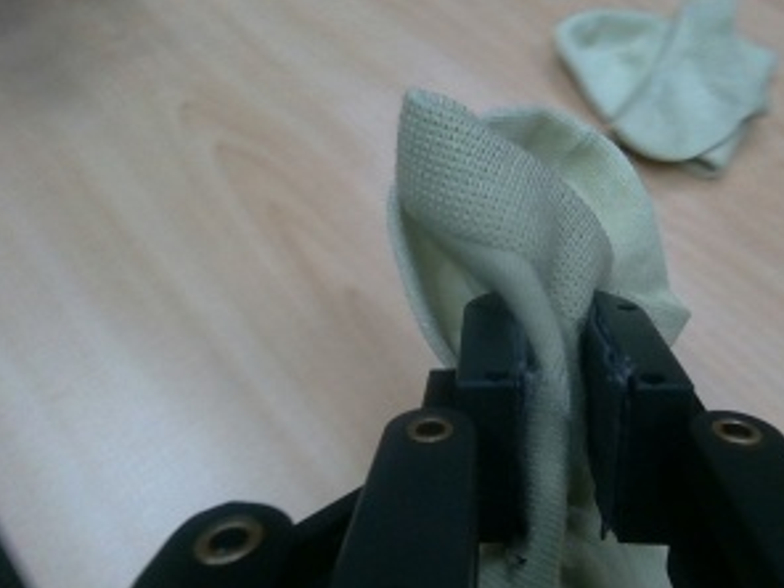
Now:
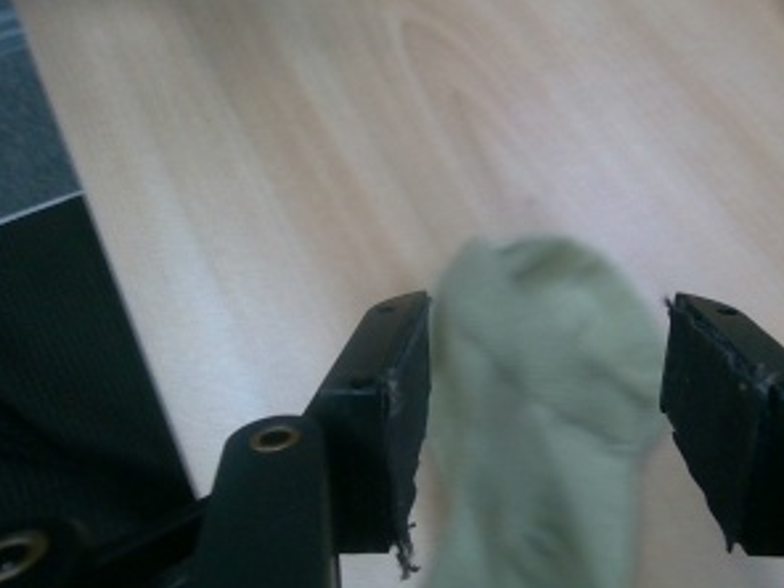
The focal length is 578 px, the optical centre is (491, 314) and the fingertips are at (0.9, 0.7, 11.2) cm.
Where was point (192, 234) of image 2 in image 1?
[28, 385]
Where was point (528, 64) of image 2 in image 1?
[335, 167]
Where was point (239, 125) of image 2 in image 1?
[64, 270]
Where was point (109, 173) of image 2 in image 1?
out of view
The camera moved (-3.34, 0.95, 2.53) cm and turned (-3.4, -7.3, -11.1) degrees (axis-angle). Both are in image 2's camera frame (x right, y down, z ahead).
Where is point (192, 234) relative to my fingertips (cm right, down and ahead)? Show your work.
In image 1: (28, 385)
Lens distortion: small
Corrected for the turn = (28, 385) rotated by (3.4, 7.3, 11.1) degrees = (137, 270)
Disparity in x = 137 - 192 = -55 px
Pixels from centre = 137 - 491 = -354 px
Depth = (focal length * move right - pixels from centre * move ahead) / disparity = (578 * (-3.34) - (-354) * 2.53) / (-55) = (-1930.52 - (-895.62)) / (-55) = -1034.9 / (-55) = 18.8 cm
Right of the camera = (x - centre x) * depth / focal length = (192 - 491) * 18.8 / 578 = -9.7 cm
Down from the camera = (y - centre y) * depth / focal length = (234 - 314) * 18.8 / 578 = -2.6 cm
From the fingertips = (right, down, depth) - fingertips = (-9.7, -2.6, 18.8) - (0.9, 0.7, 11.2) = (-10.6, -3.3, 7.6) cm
Would closing now pinch that exact spot? no
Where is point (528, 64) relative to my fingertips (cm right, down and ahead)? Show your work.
In image 1: (335, 167)
Lens distortion: small
Corrected for the turn = (335, 167) rotated by (3.4, 7.3, 11.1) degrees = (443, 114)
Disparity in x = 443 - 528 = -85 px
Pixels from centre = 443 - 491 = -48 px
Depth = (focal length * move right - pixels from centre * move ahead) / disparity = (578 * (-3.34) - (-48) * 2.53) / (-85) = (-1930.52 - (-121.44)) / (-85) = -1809.08 / (-85) = 21.3 cm
Right of the camera = (x - centre x) * depth / focal length = (528 - 491) * 21.3 / 578 = 1.4 cm
Down from the camera = (y - centre y) * depth / focal length = (64 - 314) * 21.3 / 578 = -9.2 cm
From the fingertips = (right, down, depth) - fingertips = (1.4, -9.2, 21.3) - (0.9, 0.7, 11.2) = (0.5, -9.9, 10.1) cm
Would closing now pinch that exact spot? no
